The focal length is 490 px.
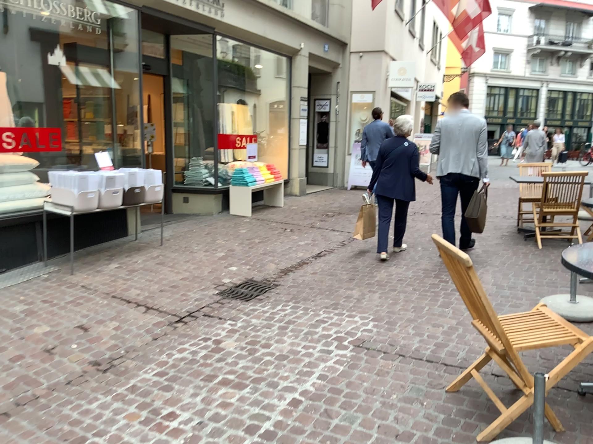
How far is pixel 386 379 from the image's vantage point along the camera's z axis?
286 centimetres

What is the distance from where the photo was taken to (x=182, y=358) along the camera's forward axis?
330cm

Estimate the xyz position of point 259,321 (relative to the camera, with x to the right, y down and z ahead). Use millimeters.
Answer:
(-251, 775, 3844)

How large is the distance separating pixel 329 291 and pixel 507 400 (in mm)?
2054

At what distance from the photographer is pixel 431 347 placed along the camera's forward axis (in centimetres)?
323

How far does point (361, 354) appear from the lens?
3193 mm

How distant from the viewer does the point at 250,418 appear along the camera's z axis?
2553 millimetres

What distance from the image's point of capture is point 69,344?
3553 mm

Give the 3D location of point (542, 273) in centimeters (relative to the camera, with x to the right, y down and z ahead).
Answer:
(234, 47, 461)

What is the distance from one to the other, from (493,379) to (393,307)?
1.27 m

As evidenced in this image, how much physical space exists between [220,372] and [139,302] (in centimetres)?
158

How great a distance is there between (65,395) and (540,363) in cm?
257

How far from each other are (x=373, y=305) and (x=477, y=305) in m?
1.68

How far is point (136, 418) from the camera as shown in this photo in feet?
8.61

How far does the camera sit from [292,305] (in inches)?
163

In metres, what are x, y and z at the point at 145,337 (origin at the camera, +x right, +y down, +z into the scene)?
(-1.08, 0.86, 3.66)

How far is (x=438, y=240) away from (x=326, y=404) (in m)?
1.06

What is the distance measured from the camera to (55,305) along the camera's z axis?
4266 mm
